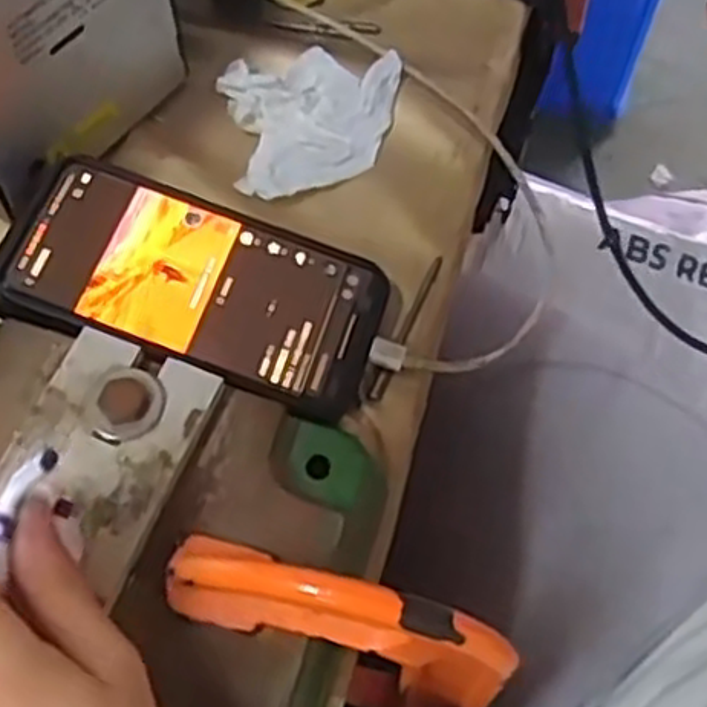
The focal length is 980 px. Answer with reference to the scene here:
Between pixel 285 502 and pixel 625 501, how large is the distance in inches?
9.11

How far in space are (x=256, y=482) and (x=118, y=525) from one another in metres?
0.052

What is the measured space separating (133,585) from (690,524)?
0.294 m

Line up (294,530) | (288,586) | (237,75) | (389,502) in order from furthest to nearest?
(237,75), (389,502), (294,530), (288,586)

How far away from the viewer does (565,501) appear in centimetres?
53.6

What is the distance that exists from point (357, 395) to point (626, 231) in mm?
668

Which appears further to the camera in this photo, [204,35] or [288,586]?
[204,35]

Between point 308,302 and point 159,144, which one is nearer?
point 308,302

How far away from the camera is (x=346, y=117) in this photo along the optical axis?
494mm

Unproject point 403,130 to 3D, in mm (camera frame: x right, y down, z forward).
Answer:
(26, -115, 496)

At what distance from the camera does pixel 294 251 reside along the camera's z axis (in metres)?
0.443

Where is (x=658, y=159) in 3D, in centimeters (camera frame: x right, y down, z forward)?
(45.8, -29.2, 146.8)

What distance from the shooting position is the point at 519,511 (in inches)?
20.97

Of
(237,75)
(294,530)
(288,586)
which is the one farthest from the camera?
(237,75)

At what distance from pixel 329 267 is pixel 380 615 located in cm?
17.3

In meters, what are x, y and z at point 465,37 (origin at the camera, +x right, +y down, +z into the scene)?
(0.063, -0.176, 0.531)

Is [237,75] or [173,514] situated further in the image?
[237,75]

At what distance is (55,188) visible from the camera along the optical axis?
1.414 feet

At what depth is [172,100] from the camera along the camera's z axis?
20.10 inches

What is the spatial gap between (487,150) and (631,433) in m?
0.176

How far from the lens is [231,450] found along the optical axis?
381mm

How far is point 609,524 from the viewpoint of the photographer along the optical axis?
0.527 m

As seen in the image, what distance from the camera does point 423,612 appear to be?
32.2cm
